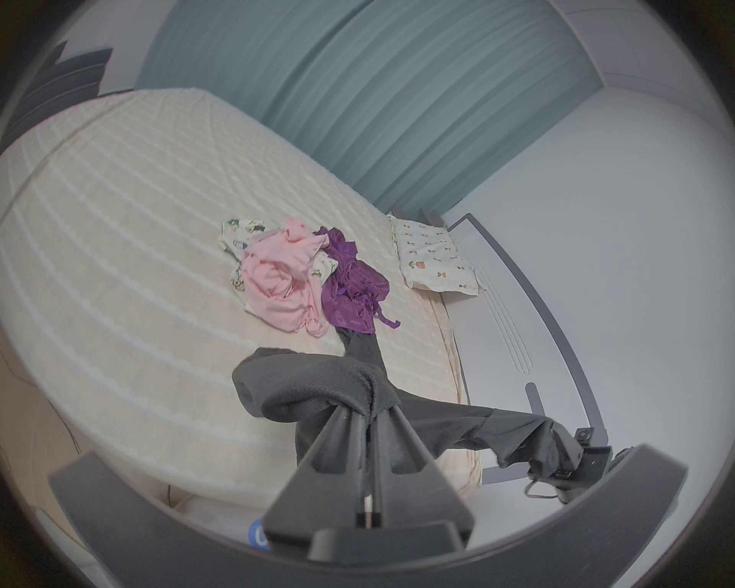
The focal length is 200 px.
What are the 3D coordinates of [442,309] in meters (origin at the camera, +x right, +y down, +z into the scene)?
(0.401, 0.082, 1.009)

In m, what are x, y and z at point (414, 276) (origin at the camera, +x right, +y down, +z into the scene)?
(0.218, -0.079, 0.886)

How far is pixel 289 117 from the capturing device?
1.09 metres

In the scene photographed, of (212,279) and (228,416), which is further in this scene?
(212,279)

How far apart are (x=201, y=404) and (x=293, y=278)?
26.3 cm

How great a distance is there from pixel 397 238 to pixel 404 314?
1.807 feet

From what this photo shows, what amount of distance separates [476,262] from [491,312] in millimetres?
335

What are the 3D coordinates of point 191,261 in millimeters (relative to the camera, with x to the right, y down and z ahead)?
(-341, -63, 305)

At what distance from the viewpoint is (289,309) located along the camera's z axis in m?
0.36

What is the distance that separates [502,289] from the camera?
32.02 inches

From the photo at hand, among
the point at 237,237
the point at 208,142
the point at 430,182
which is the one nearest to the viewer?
the point at 237,237

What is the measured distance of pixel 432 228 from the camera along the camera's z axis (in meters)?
1.29

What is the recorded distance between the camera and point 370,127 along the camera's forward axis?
1.16 meters

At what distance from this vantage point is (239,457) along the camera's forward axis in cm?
20.5

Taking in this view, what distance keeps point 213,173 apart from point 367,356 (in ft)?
2.29

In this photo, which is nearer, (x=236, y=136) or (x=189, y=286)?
(x=189, y=286)

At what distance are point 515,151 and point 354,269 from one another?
1747 millimetres

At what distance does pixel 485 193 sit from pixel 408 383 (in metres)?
1.48

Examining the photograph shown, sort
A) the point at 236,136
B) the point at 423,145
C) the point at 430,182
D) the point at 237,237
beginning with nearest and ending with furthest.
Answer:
the point at 237,237 < the point at 236,136 < the point at 423,145 < the point at 430,182

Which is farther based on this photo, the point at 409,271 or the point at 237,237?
the point at 409,271

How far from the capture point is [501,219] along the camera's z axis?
1.04 m

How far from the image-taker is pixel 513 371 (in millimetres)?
603

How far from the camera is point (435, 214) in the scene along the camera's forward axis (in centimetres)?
158.6
